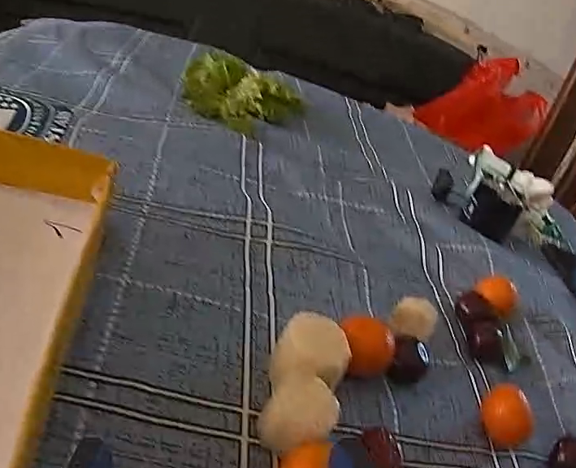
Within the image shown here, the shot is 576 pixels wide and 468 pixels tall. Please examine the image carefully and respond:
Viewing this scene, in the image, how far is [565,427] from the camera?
0.984 feet

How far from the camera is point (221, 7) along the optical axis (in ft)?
4.62

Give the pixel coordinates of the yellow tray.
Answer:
[62, 292]

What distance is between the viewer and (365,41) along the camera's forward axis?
4.955 feet

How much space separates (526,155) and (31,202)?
1.78 m

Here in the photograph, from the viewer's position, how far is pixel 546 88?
1.78 metres

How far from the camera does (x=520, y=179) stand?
0.52 m

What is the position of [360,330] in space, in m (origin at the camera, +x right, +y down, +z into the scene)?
(0.039, 0.050, 0.260)

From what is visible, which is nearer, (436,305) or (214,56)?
(436,305)

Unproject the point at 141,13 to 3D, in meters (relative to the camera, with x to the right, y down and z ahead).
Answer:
(-0.415, -0.687, 1.374)

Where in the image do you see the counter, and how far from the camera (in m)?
(208, 260), 0.301 m

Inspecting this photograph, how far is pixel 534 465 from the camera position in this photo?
0.850ft

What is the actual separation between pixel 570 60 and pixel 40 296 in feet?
7.07

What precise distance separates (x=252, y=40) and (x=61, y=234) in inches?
52.11

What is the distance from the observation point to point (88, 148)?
0.35m

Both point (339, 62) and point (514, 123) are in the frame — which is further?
point (339, 62)

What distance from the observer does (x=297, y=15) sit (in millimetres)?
1453

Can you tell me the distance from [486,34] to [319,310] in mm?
1769

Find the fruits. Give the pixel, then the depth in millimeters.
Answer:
(366, 345), 255 millimeters

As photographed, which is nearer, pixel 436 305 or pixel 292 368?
pixel 292 368
